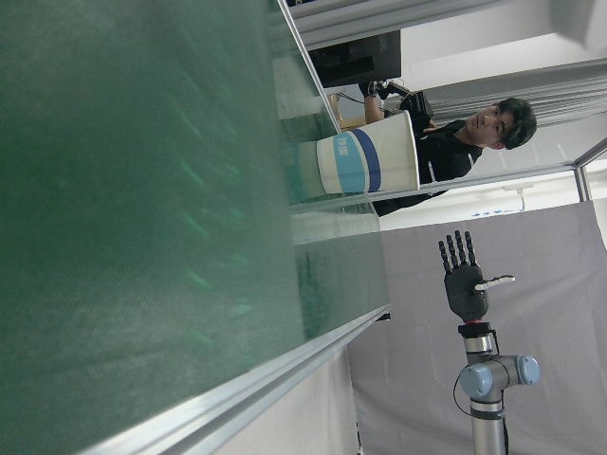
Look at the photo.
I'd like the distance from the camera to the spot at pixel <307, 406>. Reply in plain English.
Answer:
Along the camera's viewing axis, the spot at pixel <307, 406> is 100.2 cm out.
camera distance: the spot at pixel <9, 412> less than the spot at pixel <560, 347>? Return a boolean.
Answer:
True
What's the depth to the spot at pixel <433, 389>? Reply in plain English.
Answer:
The spot at pixel <433, 389> has a depth from the camera of 158.7 cm.
